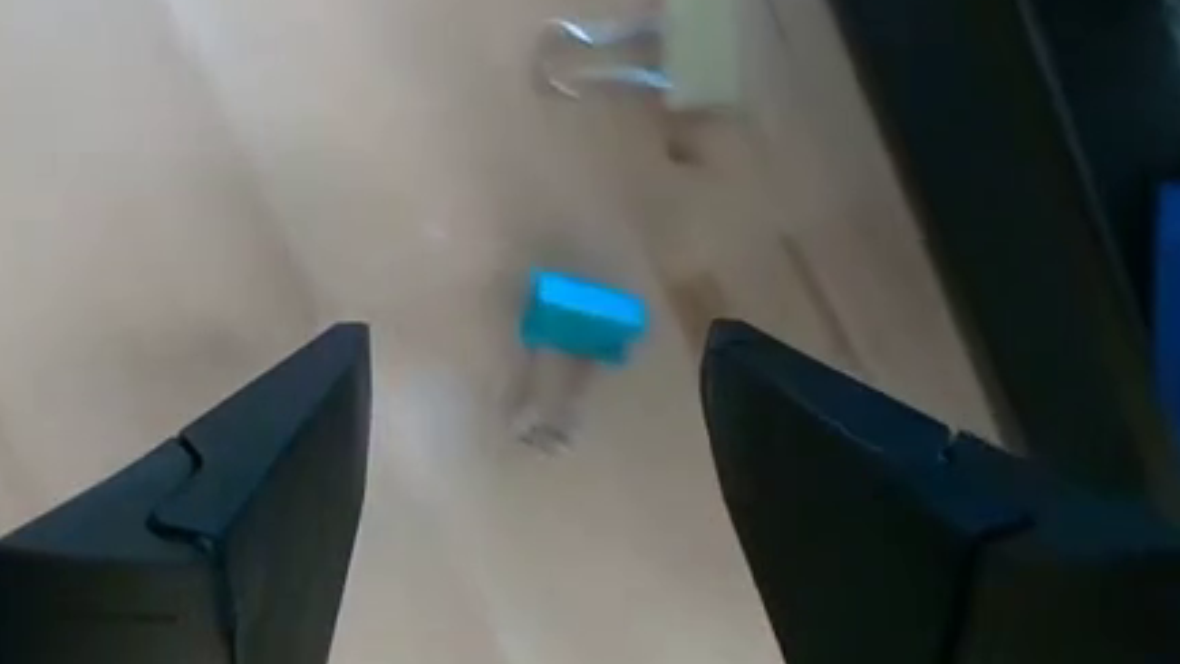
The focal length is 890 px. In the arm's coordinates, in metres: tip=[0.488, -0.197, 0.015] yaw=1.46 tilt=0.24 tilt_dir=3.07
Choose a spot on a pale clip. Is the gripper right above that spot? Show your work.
Pale clip: pixel (662, 47)
Spot straight below the gripper: (545, 338)
Error right in the picture ~ 0.015 m
Error up in the picture ~ 0.038 m
Picture right, in the arm's axes = (cos(yaw), sin(yaw)) = (cos(1.46), sin(1.46)) = (0.111, 0.994)
Picture up, in the arm's axes = (-sin(yaw), cos(yaw)) = (-0.994, 0.111)
Move = error right * picture right + error up * picture up = 0.015 * (0.111, 0.994) + 0.038 * (-0.994, 0.111) = (-0.036, 0.019) m
Goal = tip + move = (0.488, -0.197) + (-0.036, 0.019) = (0.452, -0.178) m
Length of the move = sqrt((-0.036)**2 + 0.019**2) = 0.041 m
Lined up (within 0.02 m)? 0.041 >= 0.02, so no
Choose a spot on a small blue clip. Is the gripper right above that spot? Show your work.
Small blue clip: pixel (580, 317)
Spot straight below the gripper: (545, 338)
Error right in the picture ~ 0.005 m
Error up in the picture ~ 0.004 m
Picture right, in the arm's axes = (cos(yaw), sin(yaw)) = (cos(1.46), sin(1.46)) = (0.111, 0.994)
Picture up, in the arm's axes = (-sin(yaw), cos(yaw)) = (-0.994, 0.111)
Move = error right * picture right + error up * picture up = 0.005 * (0.111, 0.994) + 0.004 * (-0.994, 0.111) = (-0.003, 0.005) m
Goal = tip + move = (0.488, -0.197) + (-0.003, 0.005) = (0.485, -0.192) m
Length of the move = sqrt((-0.003)**2 + 0.005**2) = 0.006 m
Lined up (within 0.02 m)? 0.006 < 0.02, so yes
